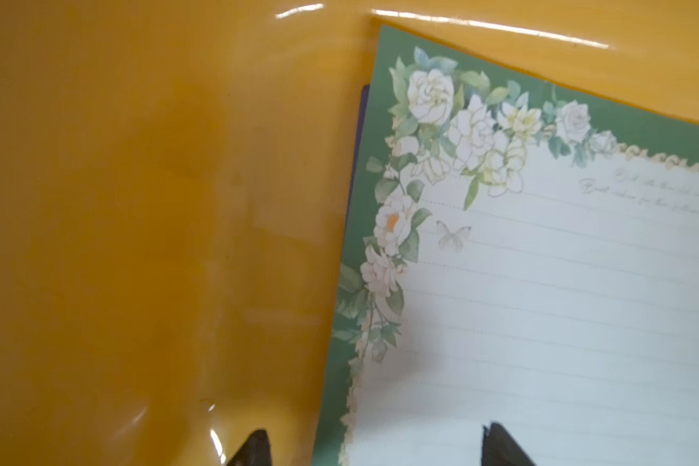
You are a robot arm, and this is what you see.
Q: how much do we shift the wrist sideways to center the fingers on the green-bordered stationery paper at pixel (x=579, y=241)
Answer in meters. Count right as positive.
A: +0.07
Q: Tell me whether the jaws would still fall short of the green-bordered stationery paper once pushed 0.06 m along their axis. True or false?
A: False
